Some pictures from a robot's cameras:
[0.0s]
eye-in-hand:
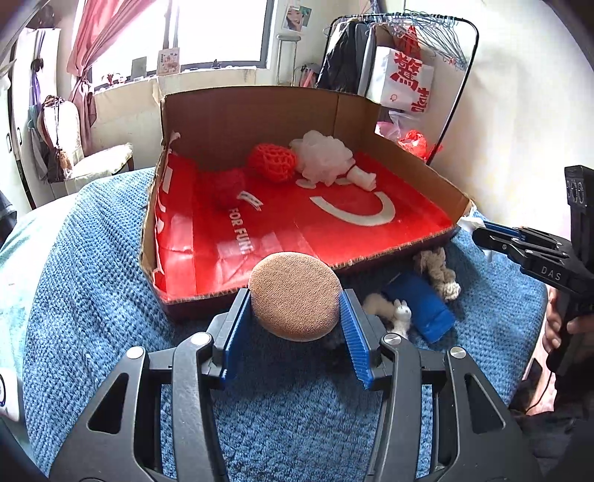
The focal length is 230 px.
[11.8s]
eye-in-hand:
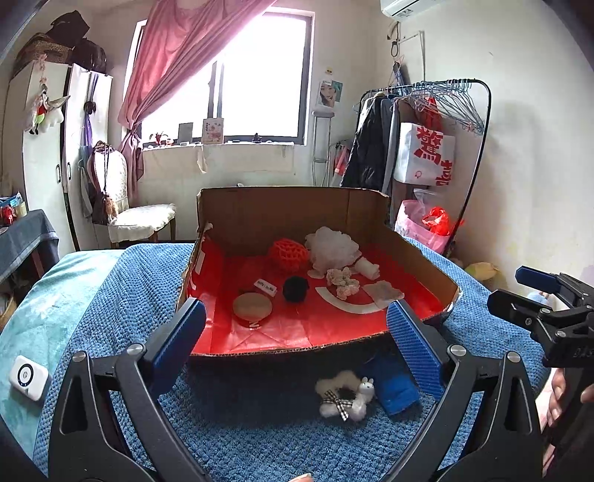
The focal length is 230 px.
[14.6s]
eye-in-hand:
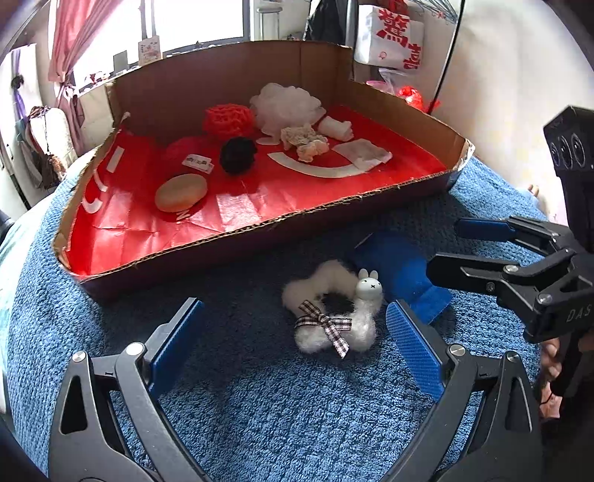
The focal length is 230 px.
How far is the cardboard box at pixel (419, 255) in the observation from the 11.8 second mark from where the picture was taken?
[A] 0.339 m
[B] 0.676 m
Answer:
A
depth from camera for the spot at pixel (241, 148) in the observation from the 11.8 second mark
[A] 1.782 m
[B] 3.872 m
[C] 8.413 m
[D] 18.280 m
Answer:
A
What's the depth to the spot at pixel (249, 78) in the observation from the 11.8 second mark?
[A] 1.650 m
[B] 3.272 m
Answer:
A
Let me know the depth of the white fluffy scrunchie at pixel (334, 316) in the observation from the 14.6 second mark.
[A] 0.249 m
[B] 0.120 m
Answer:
B
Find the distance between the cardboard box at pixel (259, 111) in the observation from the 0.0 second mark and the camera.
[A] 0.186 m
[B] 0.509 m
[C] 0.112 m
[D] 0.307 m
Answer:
D
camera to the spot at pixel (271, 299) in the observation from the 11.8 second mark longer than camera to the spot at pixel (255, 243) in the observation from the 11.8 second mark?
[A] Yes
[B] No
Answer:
B
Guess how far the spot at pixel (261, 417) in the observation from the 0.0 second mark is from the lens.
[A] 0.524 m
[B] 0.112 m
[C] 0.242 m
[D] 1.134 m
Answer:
B
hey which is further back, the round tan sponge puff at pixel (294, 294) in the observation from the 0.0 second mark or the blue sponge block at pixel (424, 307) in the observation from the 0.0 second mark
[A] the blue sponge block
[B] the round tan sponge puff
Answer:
A
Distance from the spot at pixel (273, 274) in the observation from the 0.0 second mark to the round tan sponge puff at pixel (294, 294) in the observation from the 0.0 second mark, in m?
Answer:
0.015 m
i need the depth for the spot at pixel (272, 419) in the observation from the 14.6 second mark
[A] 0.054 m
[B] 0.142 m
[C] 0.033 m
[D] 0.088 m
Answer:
D
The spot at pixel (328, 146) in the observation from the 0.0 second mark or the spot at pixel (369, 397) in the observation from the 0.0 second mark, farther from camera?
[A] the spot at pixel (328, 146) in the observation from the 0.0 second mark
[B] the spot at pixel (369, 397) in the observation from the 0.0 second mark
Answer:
A
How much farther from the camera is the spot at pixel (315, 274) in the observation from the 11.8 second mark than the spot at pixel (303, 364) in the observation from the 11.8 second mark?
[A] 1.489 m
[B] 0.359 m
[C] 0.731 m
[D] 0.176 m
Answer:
D
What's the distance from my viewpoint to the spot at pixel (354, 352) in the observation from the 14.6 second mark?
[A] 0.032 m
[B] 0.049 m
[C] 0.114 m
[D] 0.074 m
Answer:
C
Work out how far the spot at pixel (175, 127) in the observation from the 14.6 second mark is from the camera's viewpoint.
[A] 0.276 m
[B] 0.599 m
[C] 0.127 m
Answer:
A
